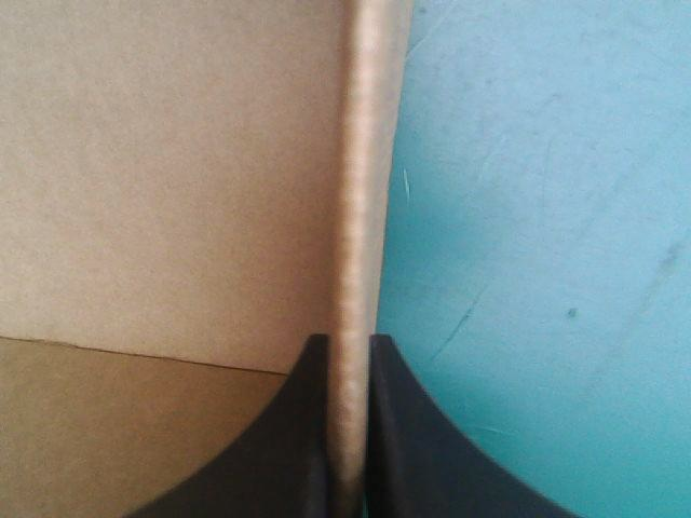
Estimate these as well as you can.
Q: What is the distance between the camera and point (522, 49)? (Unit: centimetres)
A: It's about 17.2 centimetres away.
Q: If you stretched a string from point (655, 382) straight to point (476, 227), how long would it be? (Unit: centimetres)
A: Somewhere around 8.8 centimetres.
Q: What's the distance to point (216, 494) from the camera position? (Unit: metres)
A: I'd say 0.063 metres.
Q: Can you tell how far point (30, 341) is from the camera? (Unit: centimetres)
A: Approximately 21.1 centimetres.
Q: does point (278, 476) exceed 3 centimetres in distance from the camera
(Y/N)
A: Y
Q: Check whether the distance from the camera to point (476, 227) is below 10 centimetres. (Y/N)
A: N
